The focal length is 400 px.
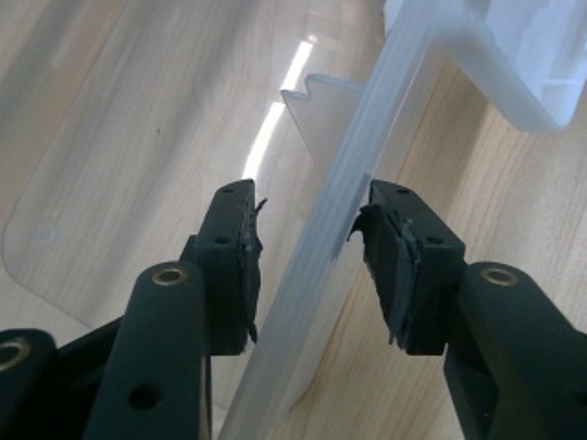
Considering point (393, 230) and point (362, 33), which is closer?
point (393, 230)

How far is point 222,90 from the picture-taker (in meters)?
0.19

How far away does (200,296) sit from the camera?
70 mm

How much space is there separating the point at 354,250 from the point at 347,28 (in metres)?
0.10

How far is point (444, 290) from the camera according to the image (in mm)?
75

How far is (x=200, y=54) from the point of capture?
20.0 centimetres

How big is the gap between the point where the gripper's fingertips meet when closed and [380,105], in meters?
0.04

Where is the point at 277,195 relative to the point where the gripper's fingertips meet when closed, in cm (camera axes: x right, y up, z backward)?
(-1.4, 1.3, -6.2)

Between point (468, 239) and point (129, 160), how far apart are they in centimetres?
15.8

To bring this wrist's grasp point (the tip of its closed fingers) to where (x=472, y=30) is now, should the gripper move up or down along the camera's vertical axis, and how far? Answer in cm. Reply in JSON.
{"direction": "up", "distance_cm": 4.1}

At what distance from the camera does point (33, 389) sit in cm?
5.1

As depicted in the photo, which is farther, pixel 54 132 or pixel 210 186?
pixel 54 132

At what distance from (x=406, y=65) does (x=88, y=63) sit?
0.654 feet

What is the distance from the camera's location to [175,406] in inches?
1.91

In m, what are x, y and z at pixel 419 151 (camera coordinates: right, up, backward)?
(0.051, 0.028, -0.164)

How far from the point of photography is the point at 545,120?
10.3cm

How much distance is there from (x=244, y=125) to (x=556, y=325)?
151mm

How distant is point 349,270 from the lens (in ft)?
0.51

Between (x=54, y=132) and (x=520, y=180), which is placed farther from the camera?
(x=54, y=132)

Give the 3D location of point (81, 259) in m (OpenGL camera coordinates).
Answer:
(-0.101, -0.019, -0.187)

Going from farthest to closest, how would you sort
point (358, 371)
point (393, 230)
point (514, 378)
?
point (358, 371)
point (393, 230)
point (514, 378)

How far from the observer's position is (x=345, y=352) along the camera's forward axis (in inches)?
5.99

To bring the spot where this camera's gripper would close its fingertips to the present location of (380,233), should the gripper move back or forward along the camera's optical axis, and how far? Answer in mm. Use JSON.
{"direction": "back", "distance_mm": 22}

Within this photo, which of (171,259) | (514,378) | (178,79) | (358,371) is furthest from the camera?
(178,79)

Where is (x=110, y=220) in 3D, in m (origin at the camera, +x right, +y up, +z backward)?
(-0.088, 0.000, -0.189)

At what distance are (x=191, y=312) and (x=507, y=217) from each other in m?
0.13

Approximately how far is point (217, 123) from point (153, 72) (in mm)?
50
